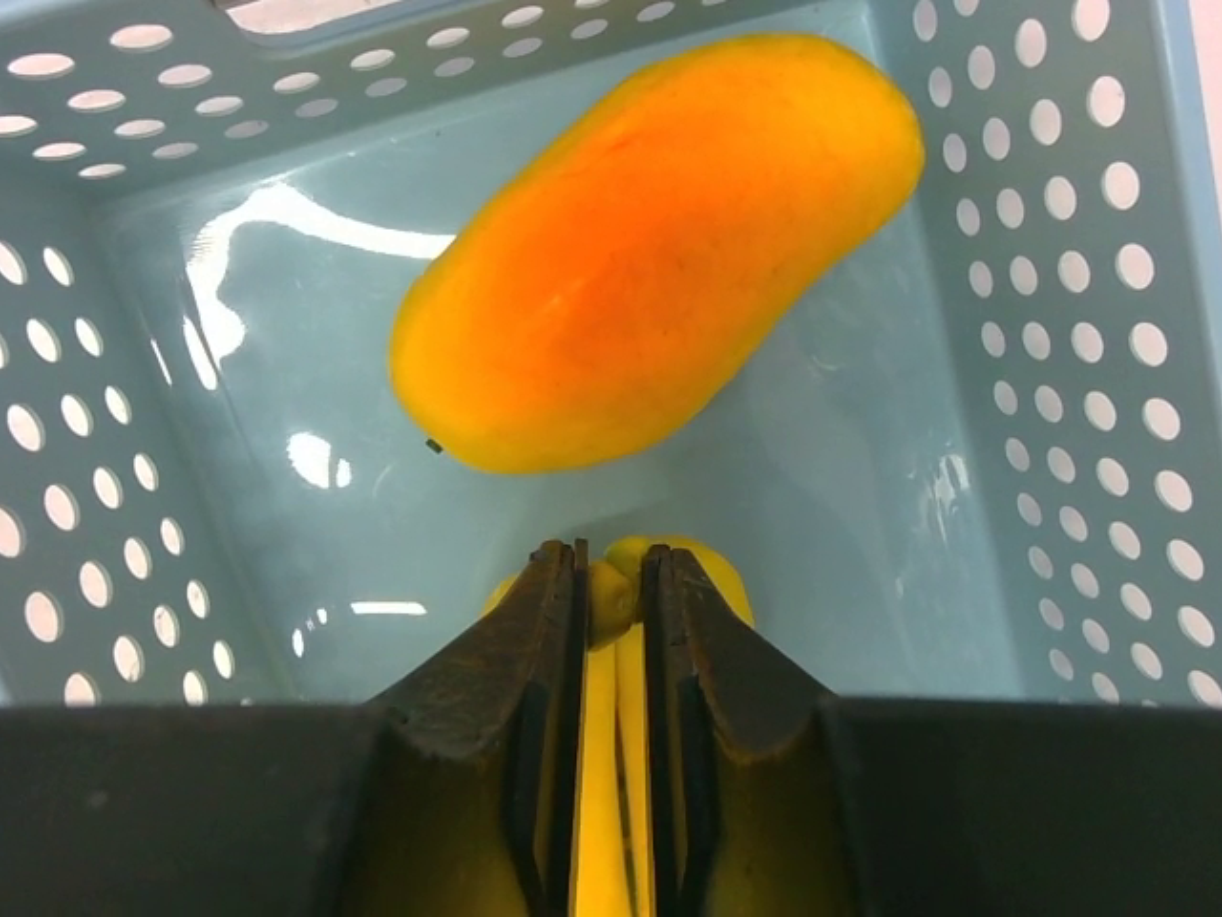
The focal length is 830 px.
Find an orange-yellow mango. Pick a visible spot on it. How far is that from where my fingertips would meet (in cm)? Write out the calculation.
Where the fingertips would meet: pixel (614, 559), depth ≈ 14.9 cm
Orange-yellow mango: pixel (659, 255), depth ≈ 15.1 cm
Ahead = object depth − fingertip depth = 15.1 − 14.9 = 0.2 cm
Right of the fingertips ≈ 0.8 cm
Down from the fingertips ≈ -5.5 cm
Straight-line distance = √(ahead² + right² + down²) = √(0.2² + 0.8² + (-5.5)²) = 5.6 cm
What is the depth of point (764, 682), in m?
0.083
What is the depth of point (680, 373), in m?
0.161
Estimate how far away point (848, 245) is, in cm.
16.8
